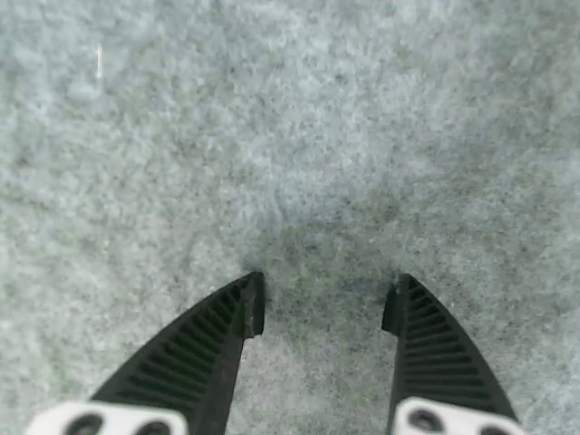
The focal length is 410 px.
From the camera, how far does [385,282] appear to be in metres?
0.123

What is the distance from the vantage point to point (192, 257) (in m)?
0.116

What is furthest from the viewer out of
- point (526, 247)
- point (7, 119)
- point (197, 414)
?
point (526, 247)

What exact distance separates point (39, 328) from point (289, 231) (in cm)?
7.6

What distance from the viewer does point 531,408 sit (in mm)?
138

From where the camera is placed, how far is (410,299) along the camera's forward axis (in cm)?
11.1

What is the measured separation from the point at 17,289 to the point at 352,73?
10.9cm

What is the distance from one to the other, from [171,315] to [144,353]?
0.115 ft

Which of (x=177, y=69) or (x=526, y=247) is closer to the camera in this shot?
(x=177, y=69)

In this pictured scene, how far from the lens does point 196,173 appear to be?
11.0 cm

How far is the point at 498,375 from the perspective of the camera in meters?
0.133

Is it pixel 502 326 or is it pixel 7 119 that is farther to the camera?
pixel 502 326

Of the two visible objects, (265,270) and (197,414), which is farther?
(265,270)

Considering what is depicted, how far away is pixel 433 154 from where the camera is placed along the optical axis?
0.115 metres

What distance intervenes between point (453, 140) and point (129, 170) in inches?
3.49

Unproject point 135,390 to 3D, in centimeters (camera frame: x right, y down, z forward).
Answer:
(-3.1, 3.3, 7.7)

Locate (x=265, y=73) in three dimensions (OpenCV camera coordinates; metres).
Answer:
(-0.009, -0.037, 0.106)

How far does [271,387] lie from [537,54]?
0.403 ft

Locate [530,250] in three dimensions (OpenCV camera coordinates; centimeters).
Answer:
(7.0, 1.0, 12.4)

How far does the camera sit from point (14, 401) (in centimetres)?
12.1

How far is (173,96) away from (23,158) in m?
0.042

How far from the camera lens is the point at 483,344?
5.13 inches

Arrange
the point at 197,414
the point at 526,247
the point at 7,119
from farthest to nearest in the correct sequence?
the point at 526,247 > the point at 7,119 > the point at 197,414
